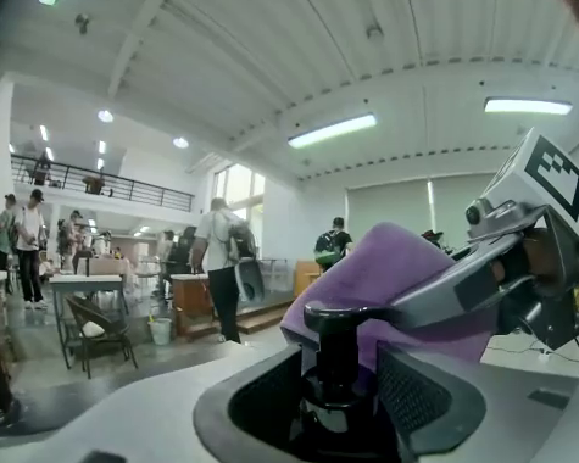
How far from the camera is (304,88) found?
6.601ft

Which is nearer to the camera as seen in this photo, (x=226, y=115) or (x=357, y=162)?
(x=226, y=115)

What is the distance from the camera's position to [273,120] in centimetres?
254.4

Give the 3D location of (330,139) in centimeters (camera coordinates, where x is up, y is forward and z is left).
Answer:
(158.6, 297.2, -64.4)

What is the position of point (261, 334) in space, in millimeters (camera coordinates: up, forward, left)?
(-1328, 2239, 416)

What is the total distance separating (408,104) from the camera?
1.866 m

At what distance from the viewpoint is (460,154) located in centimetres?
248.0

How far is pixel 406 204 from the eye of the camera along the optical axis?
316.7 cm

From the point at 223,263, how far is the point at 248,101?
210.4 centimetres

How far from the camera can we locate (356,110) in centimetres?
220.9

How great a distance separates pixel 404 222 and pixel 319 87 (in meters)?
2.729

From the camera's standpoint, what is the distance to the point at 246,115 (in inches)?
100.66

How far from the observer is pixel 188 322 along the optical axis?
2168 millimetres

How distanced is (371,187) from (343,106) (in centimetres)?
194.6

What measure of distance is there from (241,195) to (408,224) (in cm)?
531.5

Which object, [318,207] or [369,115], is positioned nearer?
[369,115]

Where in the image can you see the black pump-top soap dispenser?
(332, 362)

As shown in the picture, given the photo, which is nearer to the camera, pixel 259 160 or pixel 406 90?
pixel 406 90
